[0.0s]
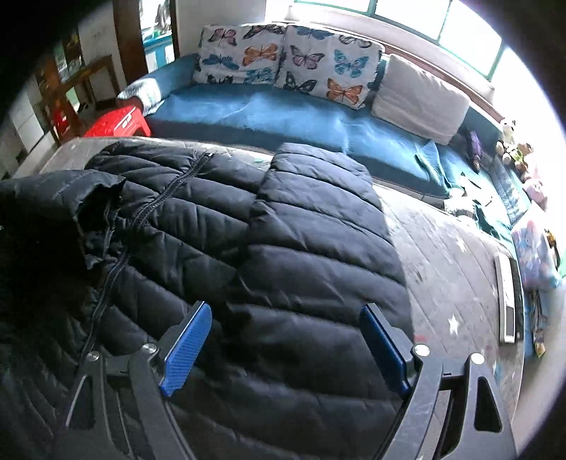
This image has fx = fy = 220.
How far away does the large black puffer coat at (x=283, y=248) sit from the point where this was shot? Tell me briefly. 0.150 m from the camera.
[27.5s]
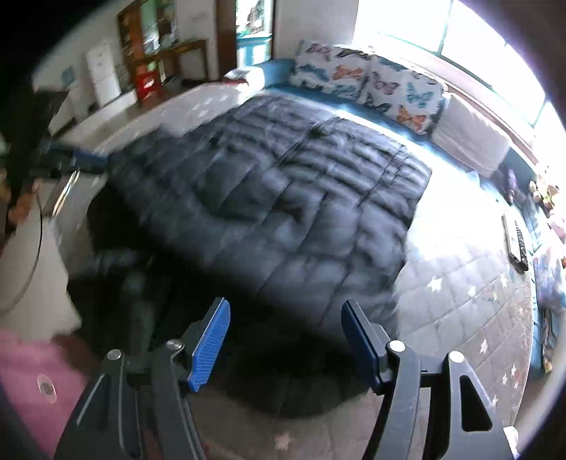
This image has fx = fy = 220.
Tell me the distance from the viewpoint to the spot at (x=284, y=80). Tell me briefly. That's 1.257 m.
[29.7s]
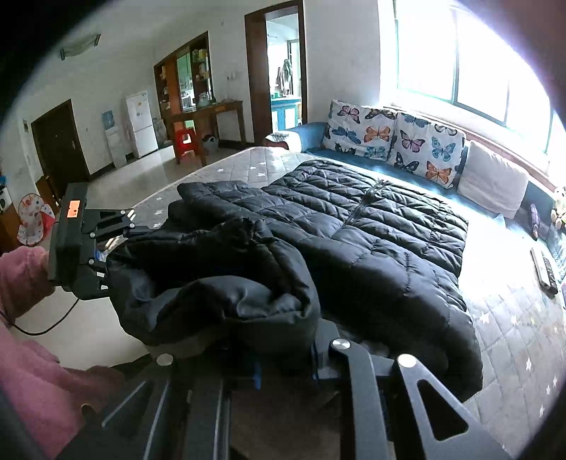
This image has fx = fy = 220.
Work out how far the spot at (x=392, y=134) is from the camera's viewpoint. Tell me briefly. It's about 1.235 m away.
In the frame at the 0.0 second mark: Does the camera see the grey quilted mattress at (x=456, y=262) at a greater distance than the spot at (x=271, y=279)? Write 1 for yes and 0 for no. 1
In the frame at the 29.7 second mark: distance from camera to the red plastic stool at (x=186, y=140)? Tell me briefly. It's about 2.407 m away.
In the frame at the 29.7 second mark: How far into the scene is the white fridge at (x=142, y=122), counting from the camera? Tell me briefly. About 2.432 m from the camera.
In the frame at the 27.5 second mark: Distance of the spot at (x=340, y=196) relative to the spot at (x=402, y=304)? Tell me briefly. Estimated: 0.151 m.
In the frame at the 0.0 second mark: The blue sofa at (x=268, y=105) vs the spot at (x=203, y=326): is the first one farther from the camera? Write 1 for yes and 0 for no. 1
